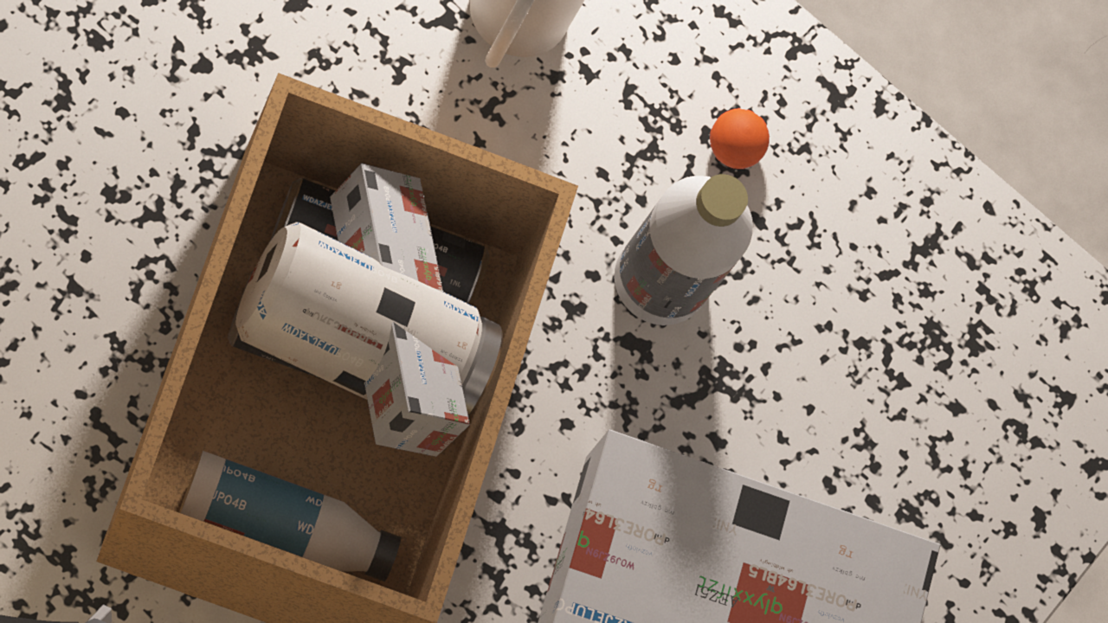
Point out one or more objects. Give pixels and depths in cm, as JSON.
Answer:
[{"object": "mug", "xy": [522, 25], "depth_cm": 248.9}, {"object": "bottle", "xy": [286, 517], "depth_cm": 234.5}]

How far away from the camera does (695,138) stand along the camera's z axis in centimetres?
254.6

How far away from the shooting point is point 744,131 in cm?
251.1

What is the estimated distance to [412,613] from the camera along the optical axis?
2.268 meters

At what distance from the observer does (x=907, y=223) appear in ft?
8.403

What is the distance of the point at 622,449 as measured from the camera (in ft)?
7.856

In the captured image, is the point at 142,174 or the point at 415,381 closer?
the point at 415,381

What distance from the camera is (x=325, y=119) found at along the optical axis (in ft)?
7.808

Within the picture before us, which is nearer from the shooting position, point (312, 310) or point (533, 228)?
point (312, 310)

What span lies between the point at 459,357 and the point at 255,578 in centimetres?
18.1

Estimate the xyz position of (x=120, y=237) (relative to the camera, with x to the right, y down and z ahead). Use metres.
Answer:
(-0.276, -0.047, 2.430)

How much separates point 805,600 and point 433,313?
0.991 feet

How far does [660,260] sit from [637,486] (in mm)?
145

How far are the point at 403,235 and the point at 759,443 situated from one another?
29.5cm

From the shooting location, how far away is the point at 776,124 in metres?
2.563

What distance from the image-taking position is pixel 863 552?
240.9 cm

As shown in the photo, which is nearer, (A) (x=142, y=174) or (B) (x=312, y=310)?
(B) (x=312, y=310)

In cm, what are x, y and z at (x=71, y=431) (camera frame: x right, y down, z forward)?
(-30.2, 7.5, 238.2)
